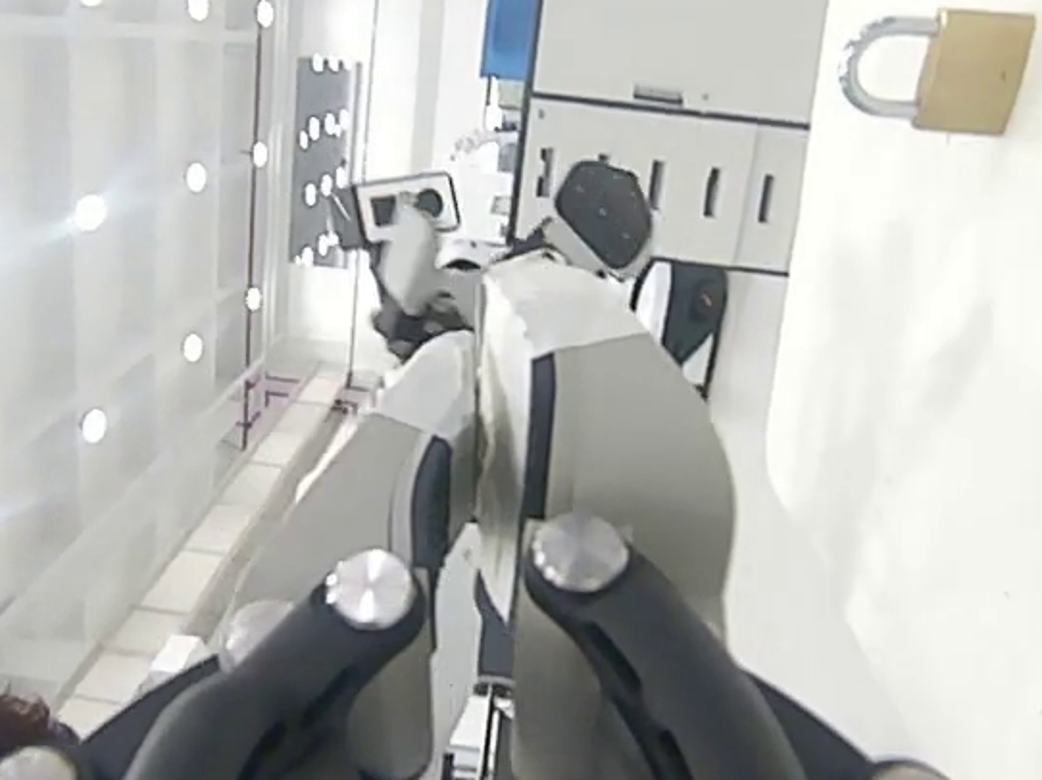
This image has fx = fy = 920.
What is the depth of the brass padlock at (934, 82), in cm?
33.0
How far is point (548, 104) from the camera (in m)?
2.449
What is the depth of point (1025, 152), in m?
0.315
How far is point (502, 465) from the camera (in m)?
0.111
